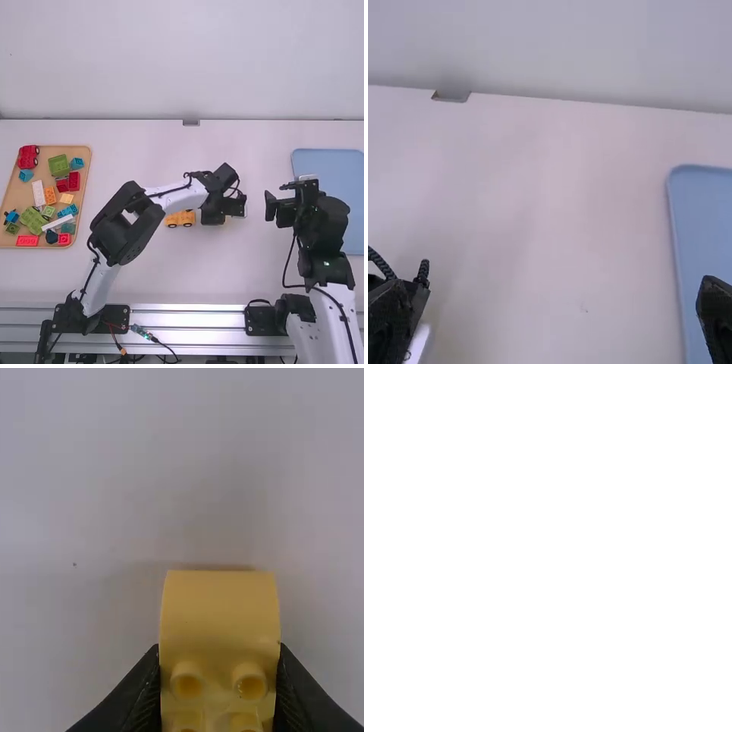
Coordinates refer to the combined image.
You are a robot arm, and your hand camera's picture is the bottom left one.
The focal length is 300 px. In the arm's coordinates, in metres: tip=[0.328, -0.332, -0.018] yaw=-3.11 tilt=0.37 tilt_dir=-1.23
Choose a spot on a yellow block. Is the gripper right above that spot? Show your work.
Yellow block: at (220, 610)
Spot straight below the gripper: (215, 660)
Offset right in the image ≈ 0.003 m
Offset up in the image ≈ 0.020 m
Image right, in the arm's axes = (cos(yaw), sin(yaw)) = (cos(-3.11), sin(-3.11)) = (-1.000, -0.032)
Image up, in the arm's axes = (-sin(yaw), cos(yaw)) = (0.032, -1.000)
Move = offset right · image right + offset up · image up = 0.003 · (-1.000, -0.032) + 0.020 · (0.032, -1.000) = (-0.002, -0.020) m
New position = tip + move = (0.328, -0.332) + (-0.002, -0.020) = (0.326, -0.352) m
Distance to move = √((-0.002)² + (-0.020)²) = 0.02010 m
Lined up (within 0.02 m)? 0.02010 ≥ 0.02, so no
